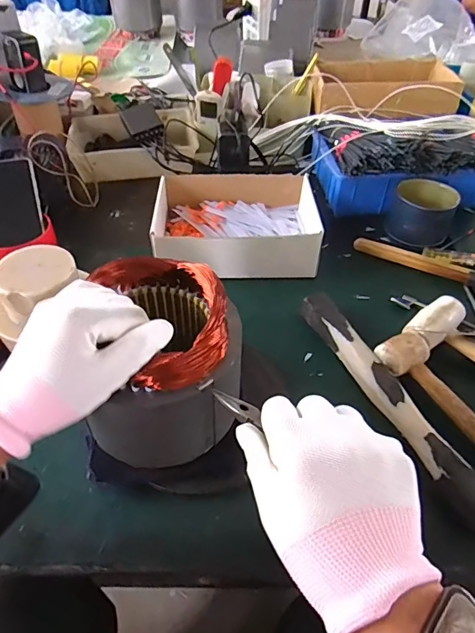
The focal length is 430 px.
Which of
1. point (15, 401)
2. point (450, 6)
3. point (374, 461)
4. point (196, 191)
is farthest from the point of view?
point (450, 6)

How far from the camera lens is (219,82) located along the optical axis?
0.838m

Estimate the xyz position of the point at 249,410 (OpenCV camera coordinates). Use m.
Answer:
(0.009, 0.069, 0.313)

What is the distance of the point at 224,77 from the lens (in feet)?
2.698

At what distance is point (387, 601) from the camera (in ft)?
0.704

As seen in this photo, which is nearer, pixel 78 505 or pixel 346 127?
pixel 78 505

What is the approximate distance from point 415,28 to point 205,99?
2.601ft

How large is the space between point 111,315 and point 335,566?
0.205 meters

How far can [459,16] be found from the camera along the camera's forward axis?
1.300 m

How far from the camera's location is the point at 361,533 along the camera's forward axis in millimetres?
227

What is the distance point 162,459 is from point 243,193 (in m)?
0.479

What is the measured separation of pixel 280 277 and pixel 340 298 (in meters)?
0.098

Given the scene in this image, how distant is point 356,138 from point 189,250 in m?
0.371

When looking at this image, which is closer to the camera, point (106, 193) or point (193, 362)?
point (193, 362)

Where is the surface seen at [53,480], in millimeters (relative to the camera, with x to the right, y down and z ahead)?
(-186, 167, 436)

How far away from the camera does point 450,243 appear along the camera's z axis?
696 millimetres

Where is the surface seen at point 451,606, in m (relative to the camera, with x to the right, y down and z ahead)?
(0.105, 0.143, 0.212)

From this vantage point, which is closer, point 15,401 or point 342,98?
point 15,401

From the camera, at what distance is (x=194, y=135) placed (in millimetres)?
861

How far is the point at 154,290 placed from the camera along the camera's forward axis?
1.378 feet

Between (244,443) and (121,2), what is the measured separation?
1579 mm

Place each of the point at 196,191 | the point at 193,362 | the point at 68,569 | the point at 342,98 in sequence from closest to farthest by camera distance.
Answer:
the point at 193,362 → the point at 68,569 → the point at 196,191 → the point at 342,98

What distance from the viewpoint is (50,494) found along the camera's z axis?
42.8 centimetres
